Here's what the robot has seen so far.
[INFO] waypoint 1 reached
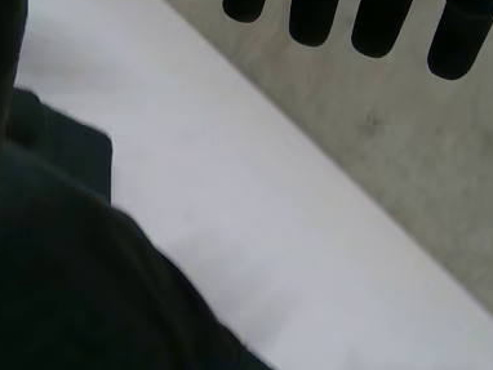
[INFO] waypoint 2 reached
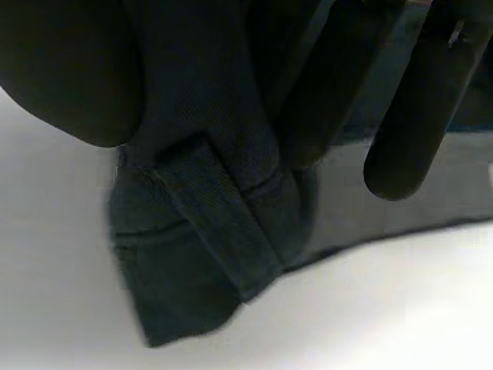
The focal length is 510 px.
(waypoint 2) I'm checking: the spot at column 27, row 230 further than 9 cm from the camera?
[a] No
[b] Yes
b

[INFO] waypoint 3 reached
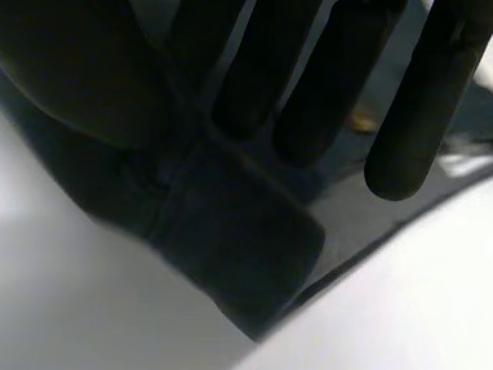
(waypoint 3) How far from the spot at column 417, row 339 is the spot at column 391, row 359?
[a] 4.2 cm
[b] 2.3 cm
b

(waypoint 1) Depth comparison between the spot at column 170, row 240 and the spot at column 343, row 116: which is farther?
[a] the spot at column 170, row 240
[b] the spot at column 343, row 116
b

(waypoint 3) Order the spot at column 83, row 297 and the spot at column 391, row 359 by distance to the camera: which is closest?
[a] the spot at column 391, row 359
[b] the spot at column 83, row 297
b

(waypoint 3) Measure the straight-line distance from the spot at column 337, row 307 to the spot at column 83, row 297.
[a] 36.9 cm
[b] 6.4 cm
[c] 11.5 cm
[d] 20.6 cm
c

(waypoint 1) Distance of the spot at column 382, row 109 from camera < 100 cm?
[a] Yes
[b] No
a

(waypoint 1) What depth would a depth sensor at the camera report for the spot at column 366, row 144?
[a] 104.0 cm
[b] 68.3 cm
b

